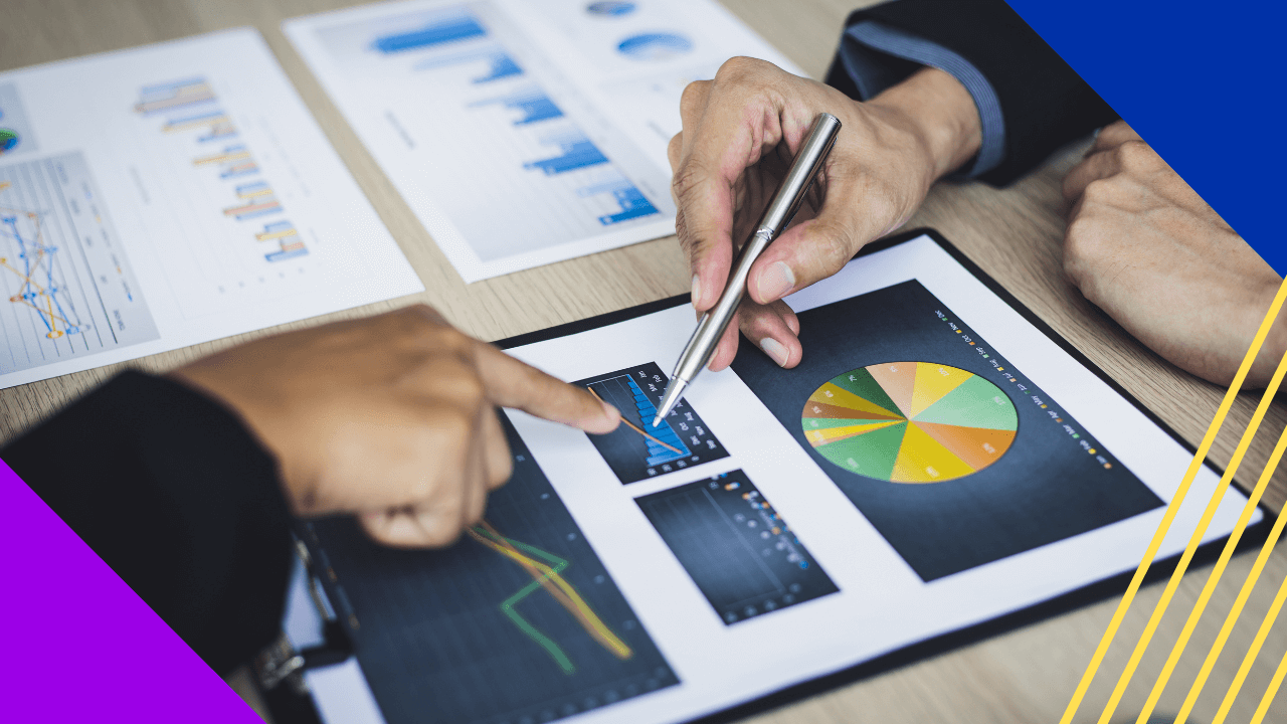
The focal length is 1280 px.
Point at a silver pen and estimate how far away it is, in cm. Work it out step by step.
Location: (748, 257)
Edges: (653, 425), (833, 116)
Size in pixels = sqrt((833 - 653)^2 + (425 - 116)^2) = 358 px
Real size: about 12.5 cm
Distance from the camera = focal length * real size / size in pixels = 1280 * 12.5 / 358 = 44.7 cm
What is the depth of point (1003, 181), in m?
0.56
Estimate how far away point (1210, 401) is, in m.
0.46
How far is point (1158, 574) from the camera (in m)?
0.39
